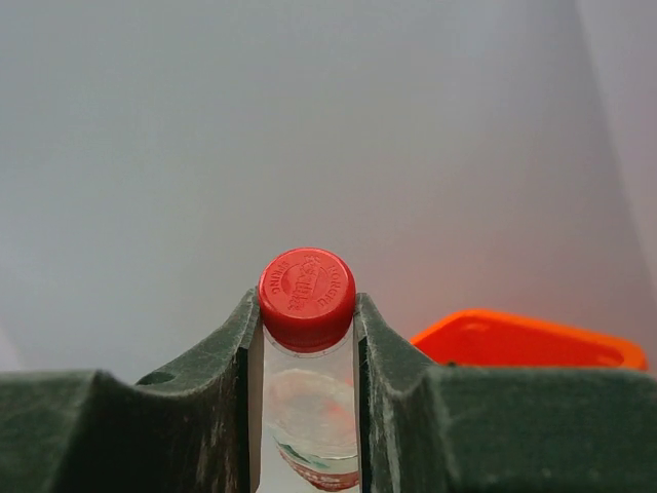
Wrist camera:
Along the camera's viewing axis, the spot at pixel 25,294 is 29.3 in out.
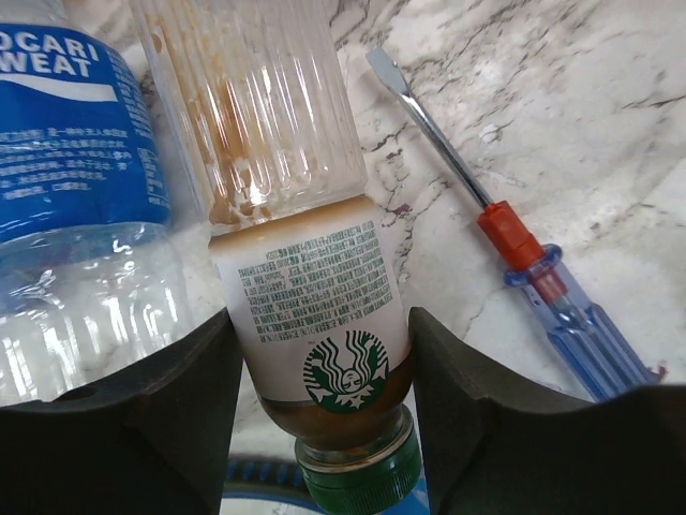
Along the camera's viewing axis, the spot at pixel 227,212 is 4.3 in out.
